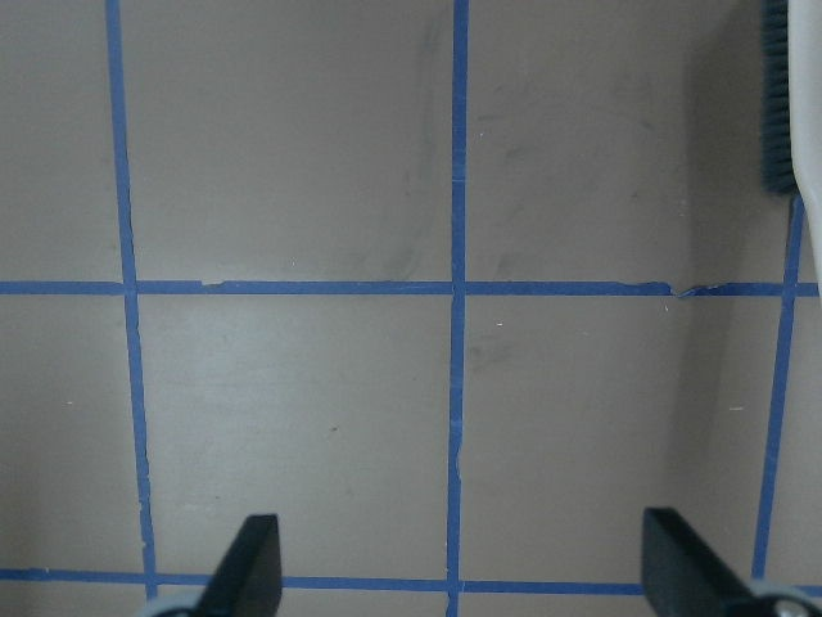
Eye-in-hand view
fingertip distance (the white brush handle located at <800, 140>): 34.4 cm.
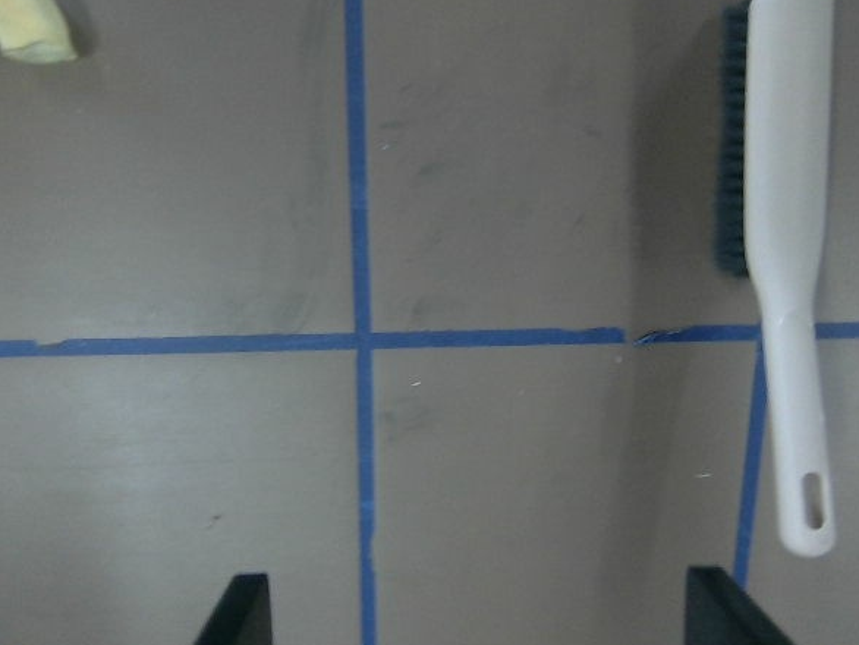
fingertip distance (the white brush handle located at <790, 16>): 30.8 cm.
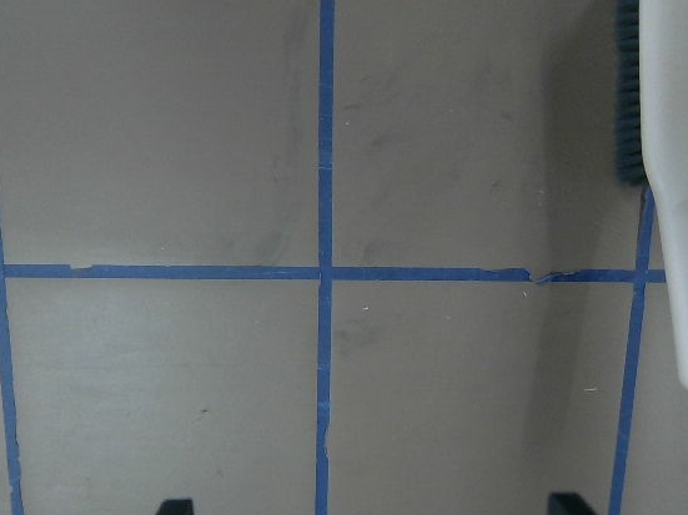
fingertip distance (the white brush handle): 36.3 cm.
